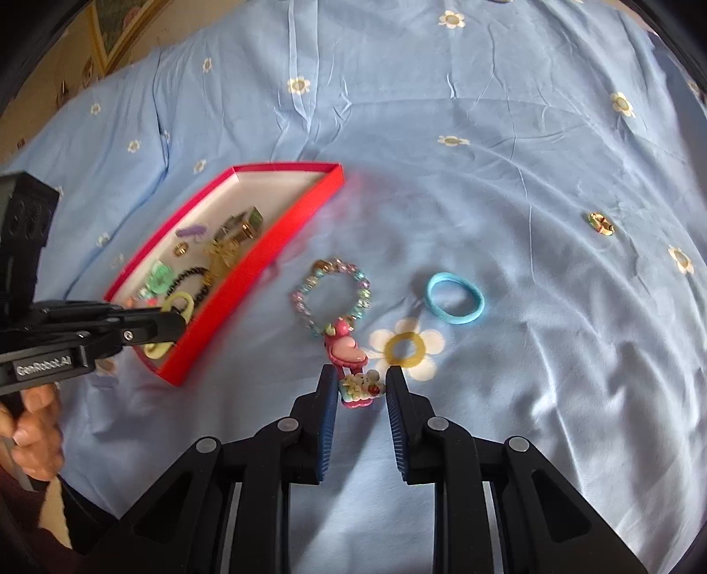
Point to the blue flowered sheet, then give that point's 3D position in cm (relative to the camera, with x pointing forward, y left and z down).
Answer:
(486,88), at (29.5, -20.3, -34.0)

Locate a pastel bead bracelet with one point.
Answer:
(329, 292)

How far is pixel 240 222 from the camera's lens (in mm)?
293

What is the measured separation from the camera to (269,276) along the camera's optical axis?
0.224 meters

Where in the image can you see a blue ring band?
(455, 298)

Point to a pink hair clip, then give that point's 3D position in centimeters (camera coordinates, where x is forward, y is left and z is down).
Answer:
(349, 353), at (13.7, 0.5, 2.6)

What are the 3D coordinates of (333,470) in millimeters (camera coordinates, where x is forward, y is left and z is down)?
(111, 12, 79)

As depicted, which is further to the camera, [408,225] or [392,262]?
[408,225]

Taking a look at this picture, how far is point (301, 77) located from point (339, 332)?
523 mm

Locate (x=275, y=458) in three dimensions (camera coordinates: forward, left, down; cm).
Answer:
(6.3, 2.3, 4.3)

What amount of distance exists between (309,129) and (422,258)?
401 mm

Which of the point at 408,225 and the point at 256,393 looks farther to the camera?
the point at 408,225

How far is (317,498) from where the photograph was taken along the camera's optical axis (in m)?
0.101

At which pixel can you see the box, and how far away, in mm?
(248,283), 217 mm

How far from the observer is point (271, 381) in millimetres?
153

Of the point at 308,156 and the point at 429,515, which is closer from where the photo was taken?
the point at 429,515

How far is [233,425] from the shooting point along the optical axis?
13.5 cm

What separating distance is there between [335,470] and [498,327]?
0.396 feet

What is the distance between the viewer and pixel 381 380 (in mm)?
145

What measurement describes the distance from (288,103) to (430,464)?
57.7cm

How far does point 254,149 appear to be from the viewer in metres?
0.467

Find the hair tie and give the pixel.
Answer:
(179, 305)

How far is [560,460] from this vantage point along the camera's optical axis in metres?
0.090
